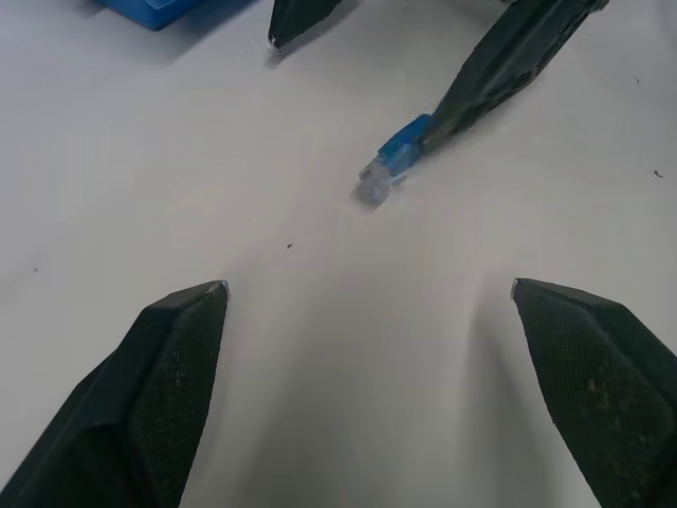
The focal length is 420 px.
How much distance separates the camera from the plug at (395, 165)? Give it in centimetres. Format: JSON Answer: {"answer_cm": 13.2}
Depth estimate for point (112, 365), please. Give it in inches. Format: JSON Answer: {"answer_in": 2.5}
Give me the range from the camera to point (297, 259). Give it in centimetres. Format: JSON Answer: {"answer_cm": 11.9}
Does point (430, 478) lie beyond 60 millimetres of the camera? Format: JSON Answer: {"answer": true}
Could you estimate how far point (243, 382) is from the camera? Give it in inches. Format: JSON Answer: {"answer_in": 4.0}
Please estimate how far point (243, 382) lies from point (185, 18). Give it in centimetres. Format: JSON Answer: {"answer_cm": 15.1}
